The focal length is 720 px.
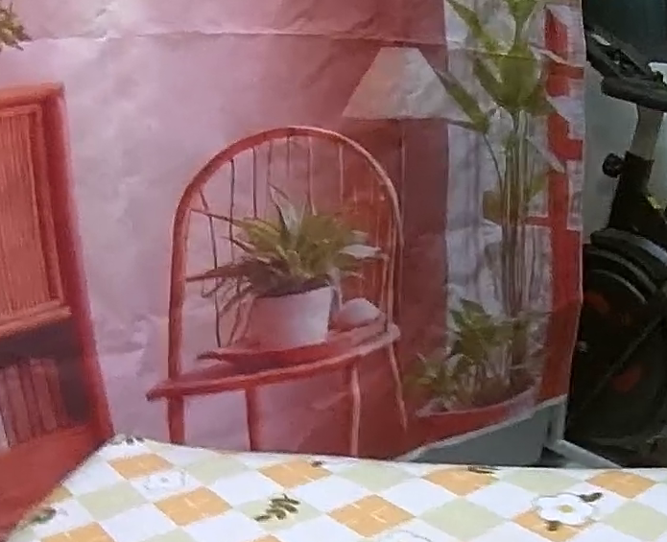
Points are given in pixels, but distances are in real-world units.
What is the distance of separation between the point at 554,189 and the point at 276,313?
2.201 ft

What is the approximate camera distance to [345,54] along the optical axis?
1087mm

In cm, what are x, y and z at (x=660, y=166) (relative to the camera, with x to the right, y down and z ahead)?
(72.0, -26.1, 147.7)

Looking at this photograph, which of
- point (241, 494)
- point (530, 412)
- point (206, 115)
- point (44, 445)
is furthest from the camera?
point (530, 412)

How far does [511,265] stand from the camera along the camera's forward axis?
1.380 m

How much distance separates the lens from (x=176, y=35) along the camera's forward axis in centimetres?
92.6

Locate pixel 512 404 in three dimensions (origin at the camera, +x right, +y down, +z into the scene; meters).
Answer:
(0.373, 0.268, 1.447)

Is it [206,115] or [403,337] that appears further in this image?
[403,337]

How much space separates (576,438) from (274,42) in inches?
45.57

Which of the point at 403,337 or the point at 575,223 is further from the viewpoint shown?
the point at 575,223

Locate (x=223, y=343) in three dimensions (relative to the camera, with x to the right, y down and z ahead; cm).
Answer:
(-16.2, 10.5, 104.4)

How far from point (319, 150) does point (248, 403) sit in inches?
15.85

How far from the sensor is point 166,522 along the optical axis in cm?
58.2

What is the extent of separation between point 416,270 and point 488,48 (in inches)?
17.22

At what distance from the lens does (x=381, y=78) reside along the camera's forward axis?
1135 millimetres

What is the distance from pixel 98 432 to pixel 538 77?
103.4cm

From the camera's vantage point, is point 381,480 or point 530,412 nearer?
point 381,480

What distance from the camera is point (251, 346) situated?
1.074 m

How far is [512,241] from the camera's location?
137.4 cm

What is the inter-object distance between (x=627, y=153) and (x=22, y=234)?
121.9 cm

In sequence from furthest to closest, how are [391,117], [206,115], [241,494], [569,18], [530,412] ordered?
1. [530,412]
2. [569,18]
3. [391,117]
4. [206,115]
5. [241,494]

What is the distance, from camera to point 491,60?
4.172 feet

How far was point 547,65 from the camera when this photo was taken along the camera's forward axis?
1357 mm
